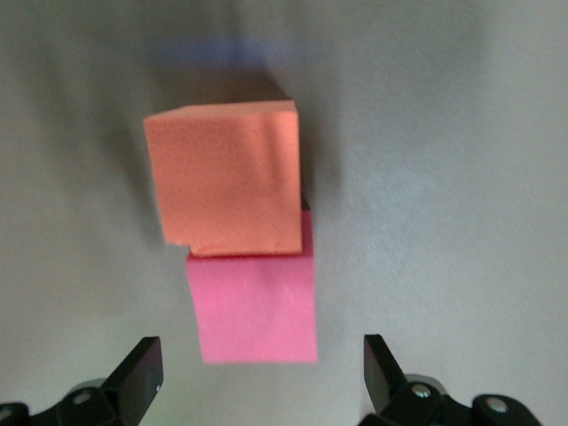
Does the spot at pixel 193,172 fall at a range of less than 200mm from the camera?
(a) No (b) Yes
(b)
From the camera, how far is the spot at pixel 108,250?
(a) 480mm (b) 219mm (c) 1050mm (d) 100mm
(b)
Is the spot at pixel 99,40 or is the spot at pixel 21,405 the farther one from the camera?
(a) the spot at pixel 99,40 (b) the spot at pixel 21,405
(a)
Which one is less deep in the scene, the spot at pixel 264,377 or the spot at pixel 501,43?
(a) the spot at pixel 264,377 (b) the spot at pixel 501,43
(b)
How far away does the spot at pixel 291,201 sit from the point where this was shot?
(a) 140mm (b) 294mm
(a)
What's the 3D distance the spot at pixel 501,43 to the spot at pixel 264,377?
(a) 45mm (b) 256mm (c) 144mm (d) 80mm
(b)
